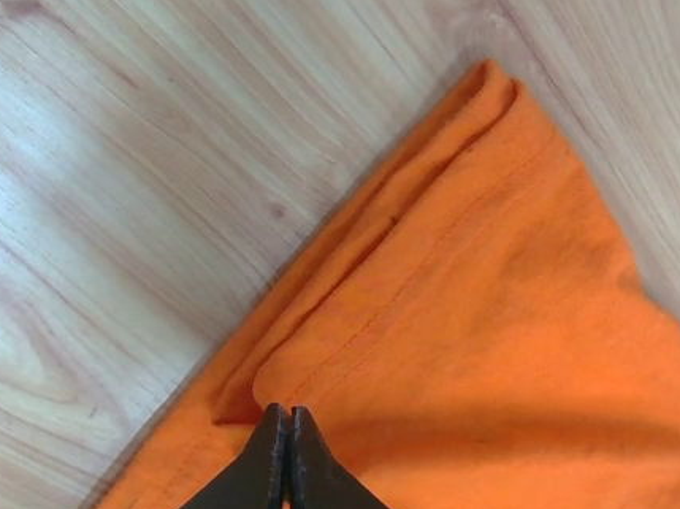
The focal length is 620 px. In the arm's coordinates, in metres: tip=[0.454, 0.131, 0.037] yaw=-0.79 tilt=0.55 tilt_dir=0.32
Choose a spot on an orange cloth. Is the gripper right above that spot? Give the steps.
Orange cloth: at (473, 343)
Where the gripper would land: (271, 400)
Error right in the image ≈ 0.058 m
Error up in the image ≈ 0.010 m
Image right, in the arm's axes = (cos(yaw), sin(yaw)) = (cos(-0.79), sin(-0.79)) = (0.704, -0.710)
Image up, in the arm's axes = (-sin(yaw), cos(yaw)) = (0.710, 0.704)
Move = error right * image right + error up * image up = 0.058 * (0.704, -0.710) + 0.010 * (0.710, 0.704) = (0.048, -0.034) m
Goal = tip + move = (0.454, 0.131) + (0.048, -0.034) = (0.502, 0.097) m
Length of the move = sqrt(0.048^2 + (-0.034)^2) = 0.059 m
Lined up (within 0.02 m)? 0.059 >= 0.02, so no
